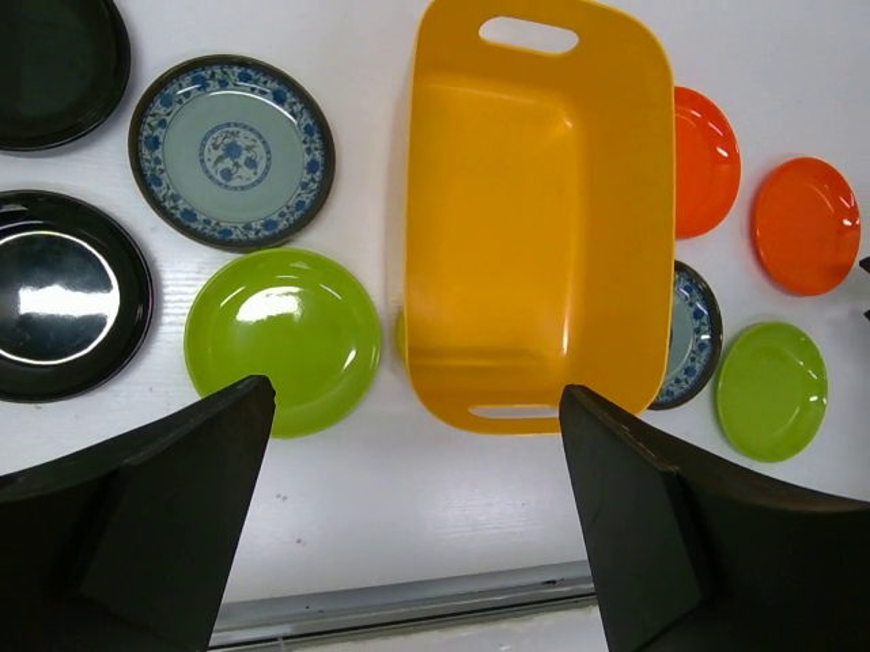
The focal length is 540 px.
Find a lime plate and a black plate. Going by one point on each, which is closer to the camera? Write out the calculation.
Lime plate: pixel (286, 315), depth: about 43.1 cm
Black plate: pixel (76, 288), depth: about 38.7 cm
Depths: 38.7 < 43.1
Answer: black plate
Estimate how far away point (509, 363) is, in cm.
49.2
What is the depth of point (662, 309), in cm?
40.9
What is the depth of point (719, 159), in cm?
54.9
